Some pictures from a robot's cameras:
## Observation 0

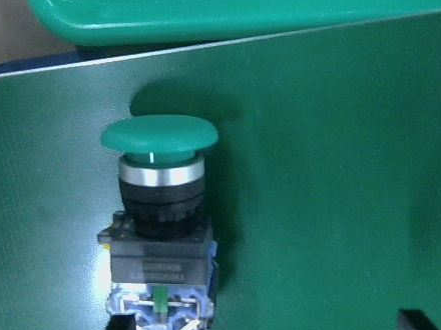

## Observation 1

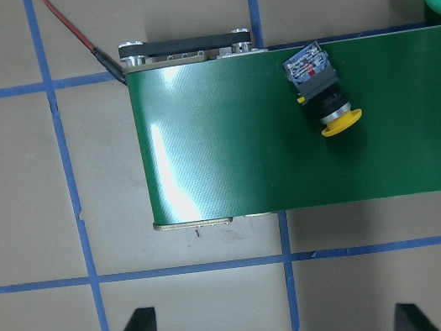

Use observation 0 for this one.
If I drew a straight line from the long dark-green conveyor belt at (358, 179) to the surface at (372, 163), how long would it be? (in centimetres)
0.8 centimeters.
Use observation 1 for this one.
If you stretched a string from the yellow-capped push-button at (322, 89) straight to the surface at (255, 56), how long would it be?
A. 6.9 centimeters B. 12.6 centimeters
A. 6.9 centimeters
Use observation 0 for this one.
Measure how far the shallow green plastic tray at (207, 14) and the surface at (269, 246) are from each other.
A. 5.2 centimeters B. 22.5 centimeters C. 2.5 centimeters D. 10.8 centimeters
D. 10.8 centimeters
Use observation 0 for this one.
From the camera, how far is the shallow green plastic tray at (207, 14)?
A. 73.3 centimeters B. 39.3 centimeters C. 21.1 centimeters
C. 21.1 centimeters
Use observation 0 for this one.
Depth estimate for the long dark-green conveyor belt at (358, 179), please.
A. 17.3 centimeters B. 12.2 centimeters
A. 17.3 centimeters
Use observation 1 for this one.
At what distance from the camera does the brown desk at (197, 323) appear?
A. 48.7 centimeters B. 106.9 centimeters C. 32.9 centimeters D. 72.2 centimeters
A. 48.7 centimeters
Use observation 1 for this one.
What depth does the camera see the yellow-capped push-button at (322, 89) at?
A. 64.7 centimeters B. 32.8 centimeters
B. 32.8 centimeters
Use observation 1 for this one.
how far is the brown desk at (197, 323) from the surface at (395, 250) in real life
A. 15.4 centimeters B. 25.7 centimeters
B. 25.7 centimeters
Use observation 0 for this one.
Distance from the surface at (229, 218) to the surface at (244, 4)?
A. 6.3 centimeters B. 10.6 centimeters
B. 10.6 centimeters
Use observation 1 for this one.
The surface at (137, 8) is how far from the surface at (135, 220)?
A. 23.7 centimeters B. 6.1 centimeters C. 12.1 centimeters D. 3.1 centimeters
A. 23.7 centimeters
